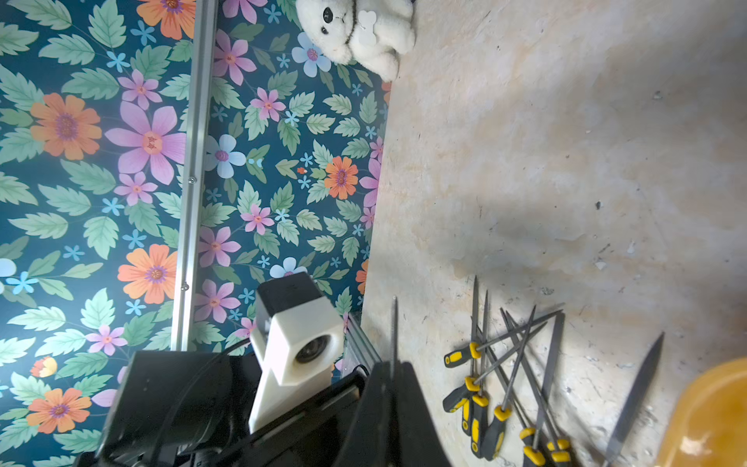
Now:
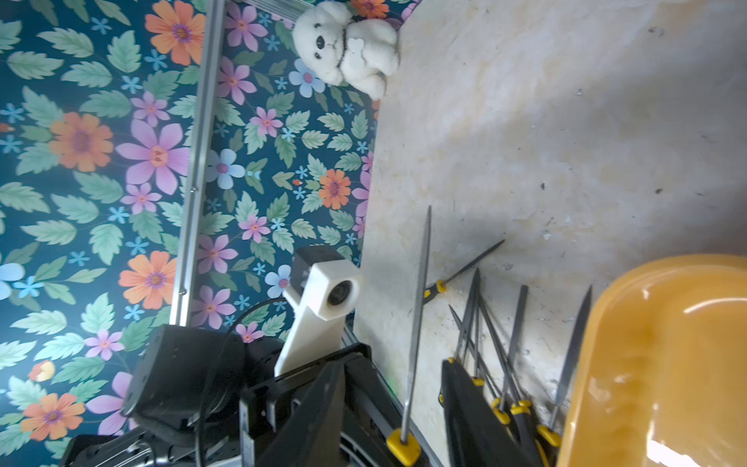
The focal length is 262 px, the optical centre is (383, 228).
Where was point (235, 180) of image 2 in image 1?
[235, 168]
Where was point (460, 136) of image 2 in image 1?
[490, 133]
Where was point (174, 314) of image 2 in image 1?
[177, 309]
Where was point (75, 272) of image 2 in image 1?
[70, 267]
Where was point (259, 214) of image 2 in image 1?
[262, 204]
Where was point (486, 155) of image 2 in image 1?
[524, 159]
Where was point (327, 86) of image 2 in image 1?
[333, 65]
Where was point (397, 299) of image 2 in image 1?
[411, 302]
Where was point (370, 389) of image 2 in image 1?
moved
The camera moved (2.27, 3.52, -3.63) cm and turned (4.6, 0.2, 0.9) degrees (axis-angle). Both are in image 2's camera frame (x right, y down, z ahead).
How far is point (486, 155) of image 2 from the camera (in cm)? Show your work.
Match in image 1: (524, 159)
Lens distortion: small
With the camera's turn undone = (524, 159) rotated by (-4.6, -0.2, -0.9) degrees = (519, 179)
Shift in x = 519 - 486 = 33 px
Pixels from centre = 519 - 383 = 136 px
Depth = (focal length × move right - pixels from centre × move ahead) / shift = (262 × 2.27 - 136 × (-3.63)) / 33 = (594.74 - (-493.68)) / 33 = 1088.42 / 33 = 33.0 cm
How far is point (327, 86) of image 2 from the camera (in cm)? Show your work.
Match in image 1: (333, 65)
Lens distortion: small, but non-square pixels can throw off triangulation
Depth ≈ 68.0 cm
